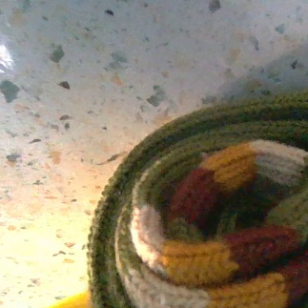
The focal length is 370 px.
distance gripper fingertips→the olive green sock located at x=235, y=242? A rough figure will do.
44 mm
